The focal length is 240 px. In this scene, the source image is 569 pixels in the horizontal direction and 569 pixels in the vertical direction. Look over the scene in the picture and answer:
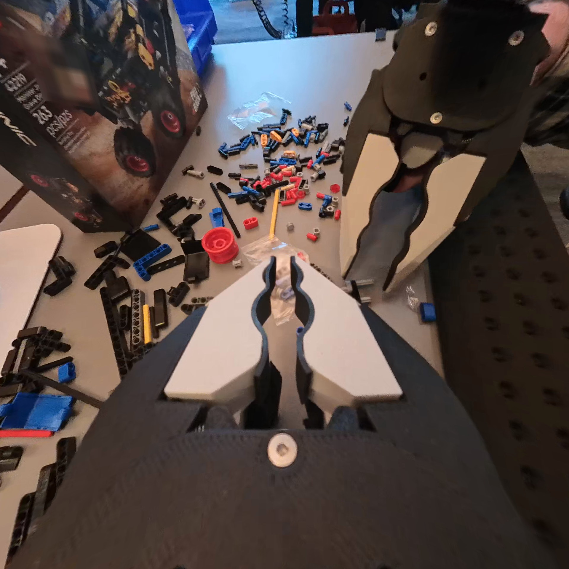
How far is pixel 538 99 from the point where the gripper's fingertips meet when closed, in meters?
0.243

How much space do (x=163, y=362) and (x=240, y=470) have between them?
4.0cm

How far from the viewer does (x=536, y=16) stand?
0.116 m

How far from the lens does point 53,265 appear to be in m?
0.250

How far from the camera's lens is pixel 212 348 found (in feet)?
0.252

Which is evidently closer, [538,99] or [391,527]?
[391,527]

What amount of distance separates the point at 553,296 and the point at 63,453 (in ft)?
1.196

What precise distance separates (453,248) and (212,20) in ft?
1.904

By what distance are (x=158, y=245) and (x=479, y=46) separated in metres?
0.284

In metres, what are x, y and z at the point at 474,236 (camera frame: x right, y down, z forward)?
(0.160, -0.040, 0.202)

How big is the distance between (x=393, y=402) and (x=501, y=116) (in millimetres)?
166

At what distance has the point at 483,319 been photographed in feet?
0.556

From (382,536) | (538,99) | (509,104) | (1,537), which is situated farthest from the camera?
(538,99)

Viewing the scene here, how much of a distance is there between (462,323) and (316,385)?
0.157 metres

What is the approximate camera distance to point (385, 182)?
0.527 ft

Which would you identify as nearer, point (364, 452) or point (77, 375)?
point (364, 452)

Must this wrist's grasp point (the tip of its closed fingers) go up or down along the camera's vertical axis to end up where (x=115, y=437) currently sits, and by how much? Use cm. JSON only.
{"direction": "down", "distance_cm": 5.1}

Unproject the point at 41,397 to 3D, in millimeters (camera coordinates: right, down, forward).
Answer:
(-194, 91, 191)

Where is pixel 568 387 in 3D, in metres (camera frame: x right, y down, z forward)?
(0.173, 0.063, 0.145)

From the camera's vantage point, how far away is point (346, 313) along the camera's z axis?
0.091 metres

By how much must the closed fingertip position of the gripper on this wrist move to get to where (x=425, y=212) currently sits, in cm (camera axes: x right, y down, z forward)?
(9.4, -3.2, 0.8)

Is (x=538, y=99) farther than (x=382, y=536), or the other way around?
(x=538, y=99)

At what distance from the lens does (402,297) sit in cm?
20.3

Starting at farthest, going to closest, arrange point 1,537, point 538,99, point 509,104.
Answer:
point 538,99 → point 1,537 → point 509,104

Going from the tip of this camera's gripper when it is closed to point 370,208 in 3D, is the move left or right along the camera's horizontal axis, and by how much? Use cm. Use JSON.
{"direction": "right", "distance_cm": 6.3}

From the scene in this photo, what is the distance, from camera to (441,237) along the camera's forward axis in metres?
0.160

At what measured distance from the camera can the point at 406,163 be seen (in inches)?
6.81
